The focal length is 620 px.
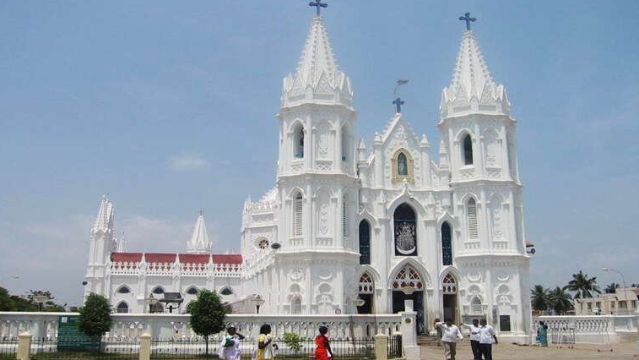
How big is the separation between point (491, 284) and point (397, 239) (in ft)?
20.9

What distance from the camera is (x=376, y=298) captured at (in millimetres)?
37800

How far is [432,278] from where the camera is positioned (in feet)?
126

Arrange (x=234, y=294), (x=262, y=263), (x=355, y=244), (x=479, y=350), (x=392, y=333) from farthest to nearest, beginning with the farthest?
(x=234, y=294) → (x=262, y=263) → (x=355, y=244) → (x=392, y=333) → (x=479, y=350)

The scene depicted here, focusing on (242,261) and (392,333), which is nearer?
(392,333)

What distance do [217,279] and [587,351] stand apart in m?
39.3

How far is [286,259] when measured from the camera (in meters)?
36.2

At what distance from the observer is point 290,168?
1496 inches

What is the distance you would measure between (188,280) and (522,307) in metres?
33.7

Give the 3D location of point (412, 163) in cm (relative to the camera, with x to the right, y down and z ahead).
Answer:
(616, -109, 4084)

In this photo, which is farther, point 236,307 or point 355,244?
point 236,307

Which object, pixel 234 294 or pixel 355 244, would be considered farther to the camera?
pixel 234 294

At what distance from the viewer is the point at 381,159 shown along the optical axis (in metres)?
40.3

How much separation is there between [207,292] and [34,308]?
53.6m

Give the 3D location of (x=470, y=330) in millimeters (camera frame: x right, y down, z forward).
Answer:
(5542, 5495, 22567)

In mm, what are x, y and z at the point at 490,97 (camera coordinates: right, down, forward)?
(11187, -5373, 40187)

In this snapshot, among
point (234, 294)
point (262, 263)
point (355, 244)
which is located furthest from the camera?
point (234, 294)

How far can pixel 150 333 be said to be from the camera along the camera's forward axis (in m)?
24.5

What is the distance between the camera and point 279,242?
1492 inches

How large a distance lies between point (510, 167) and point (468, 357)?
17.7 m

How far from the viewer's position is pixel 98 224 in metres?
62.0

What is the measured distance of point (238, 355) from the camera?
14027 mm

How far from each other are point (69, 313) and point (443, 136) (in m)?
26.9
